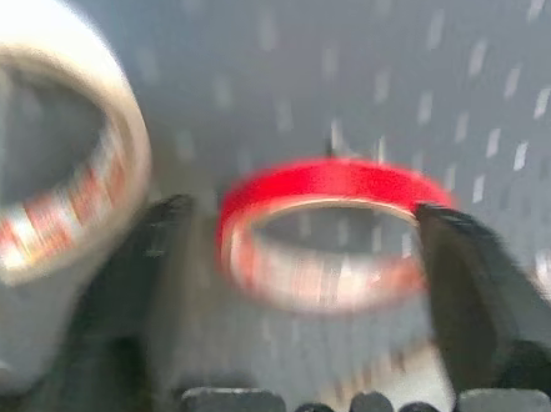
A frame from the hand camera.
How far is point column 6, row 245 from where the picture was taken?
[A] 332mm
[B] 156mm
Answer:
B
how far away is point column 317, row 126 from the camera in this shot
[A] 176mm
[B] 95mm
[C] 27mm
[D] 51mm
Answer:
A
Is point column 116, row 142 further back in the scene than point column 13, row 373?
[A] Yes
[B] No
Answer:
B
How much is the distance from point column 116, row 142 to point column 317, row 126?
[A] 71mm
[B] 101mm
[C] 50mm
[D] 142mm
Answer:
A
Give me the difference in range between point column 455, row 16 and point column 19, row 41, the first being farther.
[A] 124mm
[B] 51mm
[C] 193mm
[D] 80mm
Answer:
B
